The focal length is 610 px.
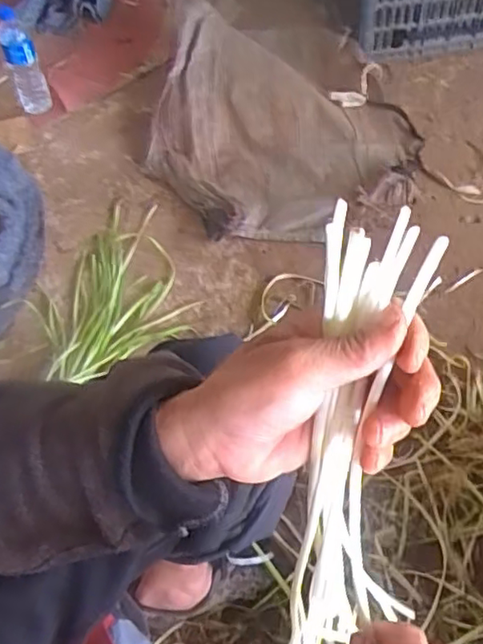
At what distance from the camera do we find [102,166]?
48.94 inches

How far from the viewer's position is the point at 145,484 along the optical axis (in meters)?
0.30

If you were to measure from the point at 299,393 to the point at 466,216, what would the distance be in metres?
0.95

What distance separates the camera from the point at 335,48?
1335 mm

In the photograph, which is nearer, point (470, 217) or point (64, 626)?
point (64, 626)

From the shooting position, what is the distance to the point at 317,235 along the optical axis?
1.08 meters

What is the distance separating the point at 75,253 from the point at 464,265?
2.247 ft

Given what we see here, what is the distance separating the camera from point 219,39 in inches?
50.99

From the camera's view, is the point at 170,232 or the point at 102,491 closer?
the point at 102,491

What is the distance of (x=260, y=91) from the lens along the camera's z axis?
1254mm

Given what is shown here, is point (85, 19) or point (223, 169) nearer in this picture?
point (223, 169)

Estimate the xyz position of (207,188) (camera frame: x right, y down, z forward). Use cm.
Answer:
(-6.1, -24.4, 111.9)

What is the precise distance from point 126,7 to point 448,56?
79.9cm

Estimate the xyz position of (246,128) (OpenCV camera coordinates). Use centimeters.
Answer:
(1.0, -38.9, 124.0)

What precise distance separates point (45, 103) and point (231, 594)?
1119 millimetres

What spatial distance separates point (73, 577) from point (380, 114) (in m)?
1.14

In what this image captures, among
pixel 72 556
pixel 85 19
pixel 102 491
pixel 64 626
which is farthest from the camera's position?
pixel 85 19

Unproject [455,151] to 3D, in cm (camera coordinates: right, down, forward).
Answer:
(44.5, -35.5, 127.0)

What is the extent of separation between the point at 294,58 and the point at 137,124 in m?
0.38

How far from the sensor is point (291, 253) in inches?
42.67

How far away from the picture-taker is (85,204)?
115.3 centimetres

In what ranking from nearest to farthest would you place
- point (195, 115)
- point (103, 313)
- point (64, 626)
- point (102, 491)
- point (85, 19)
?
1. point (102, 491)
2. point (64, 626)
3. point (103, 313)
4. point (195, 115)
5. point (85, 19)

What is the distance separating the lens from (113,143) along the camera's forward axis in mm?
1272
